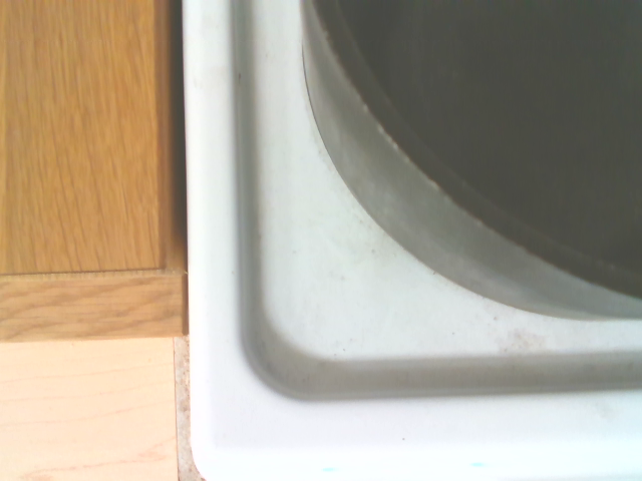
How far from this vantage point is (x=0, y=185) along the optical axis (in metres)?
0.203

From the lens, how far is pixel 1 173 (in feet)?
0.665
